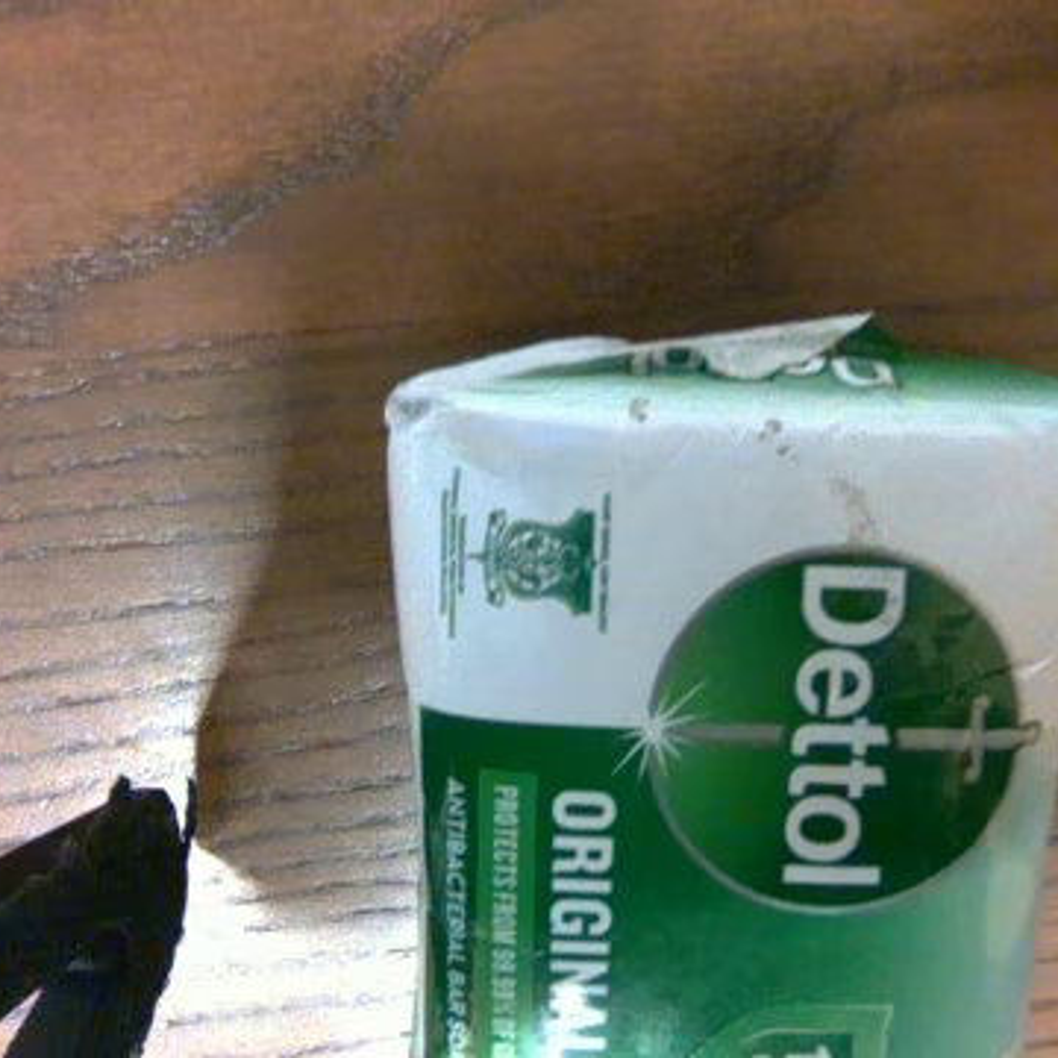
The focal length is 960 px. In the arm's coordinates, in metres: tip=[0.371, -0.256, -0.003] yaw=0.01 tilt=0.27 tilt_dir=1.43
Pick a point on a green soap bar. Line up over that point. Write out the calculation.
Green soap bar: pixel (765, 768)
Spot straight below the gripper: (647, 874)
Gap right in the image ≈ 0.008 m
Gap up in the image ≈ 0.021 m
Image right, in the arm's axes = (cos(yaw), sin(yaw)) = (cos(0.01), sin(0.01)) = (1.000, 0.010)
Image up, in the arm's axes = (-sin(yaw), cos(yaw)) = (-0.010, 1.000)
Move = gap right × image right + gap up × image up = 0.008 × (1.000, 0.010) + 0.021 × (-0.010, 1.000) = (0.008, 0.021) m
New position = tip + move = (0.371, -0.256) + (0.008, 0.021) = (0.379, -0.235) m
Length of the move = √(0.008² + 0.021²) = 0.022 m
Lined up already (within 0.02 m)? 0.022 ≥ 0.02, so no
